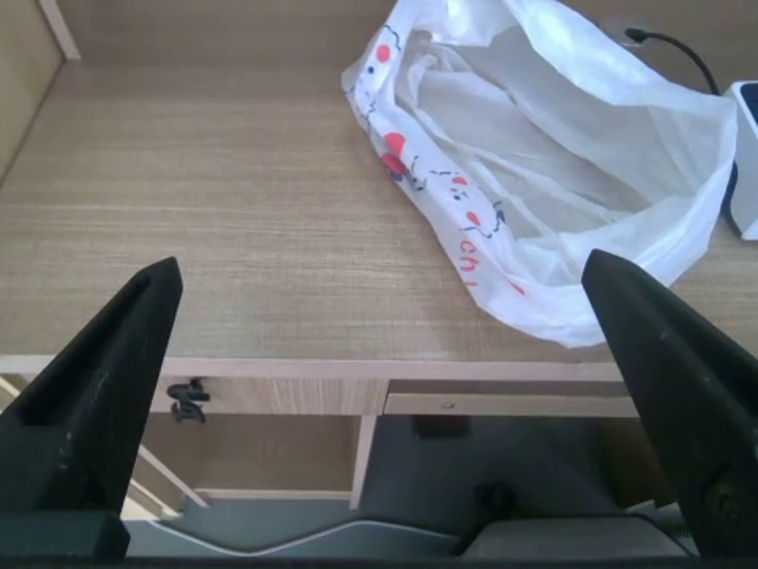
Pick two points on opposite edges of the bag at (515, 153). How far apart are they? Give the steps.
Physical size ≈ 28.6 cm
Edges: (357, 63), (698, 258)
Size in pixels = √((698 − 357)² + (258 − 63)²) = 393 px
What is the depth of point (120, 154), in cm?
43.1
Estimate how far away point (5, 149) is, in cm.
42.1
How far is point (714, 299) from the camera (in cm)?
36.8
